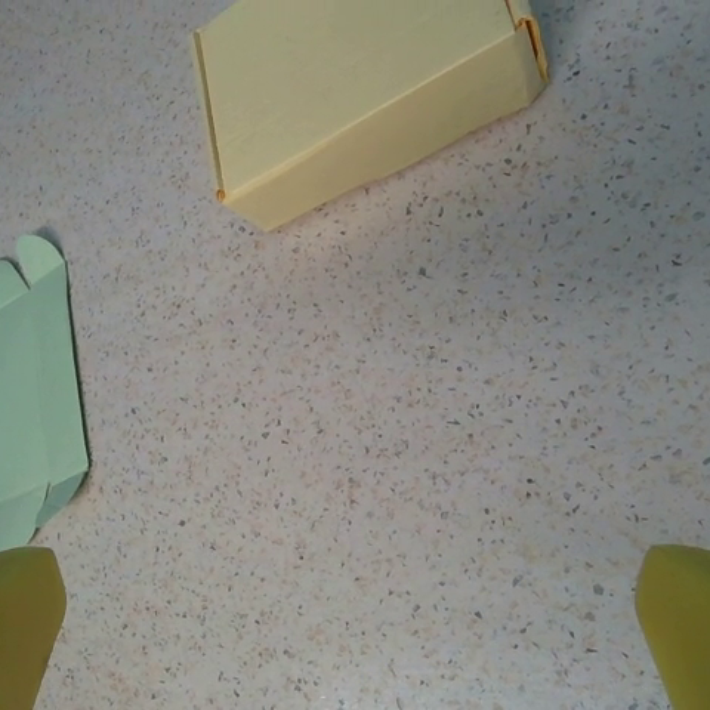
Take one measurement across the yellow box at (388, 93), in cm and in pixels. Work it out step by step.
Actual size: about 15.5 cm
Edge pixels: (208, 121), (546, 69)
Size in pixels = sqrt((546 - 208)^2 + (121 - 69)^2) = 342 px
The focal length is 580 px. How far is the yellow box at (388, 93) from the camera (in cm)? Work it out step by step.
Depth = focal length * actual size / size in pixels = 580 * 15.5 / 342 = 26.3 cm
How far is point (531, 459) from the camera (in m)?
0.225
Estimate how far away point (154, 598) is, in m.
0.310
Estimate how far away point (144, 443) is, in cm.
33.1
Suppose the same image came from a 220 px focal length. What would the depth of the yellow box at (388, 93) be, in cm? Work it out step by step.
Depth = focal length * actual size / size in pixels = 220 * 15.5 / 342 = 10.0 cm
